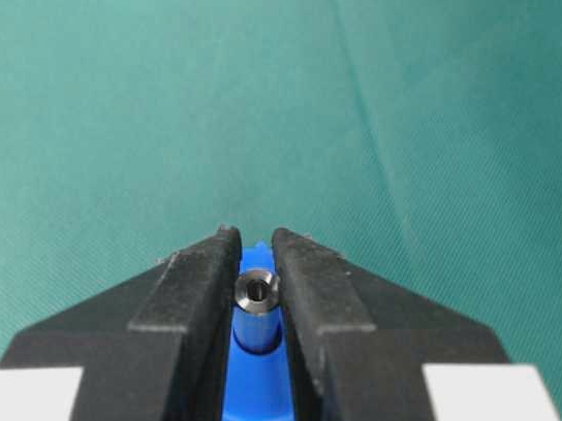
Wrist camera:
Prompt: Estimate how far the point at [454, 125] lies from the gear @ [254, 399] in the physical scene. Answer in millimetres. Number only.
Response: 152

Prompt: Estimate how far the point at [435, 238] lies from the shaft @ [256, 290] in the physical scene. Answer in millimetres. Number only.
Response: 119

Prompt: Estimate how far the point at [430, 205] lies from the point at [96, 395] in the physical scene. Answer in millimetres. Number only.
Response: 207

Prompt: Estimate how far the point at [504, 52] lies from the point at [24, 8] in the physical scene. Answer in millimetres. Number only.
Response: 207

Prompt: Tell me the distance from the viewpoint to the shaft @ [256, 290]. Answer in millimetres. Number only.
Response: 154

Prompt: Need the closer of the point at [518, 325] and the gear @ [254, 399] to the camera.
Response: gear @ [254, 399]

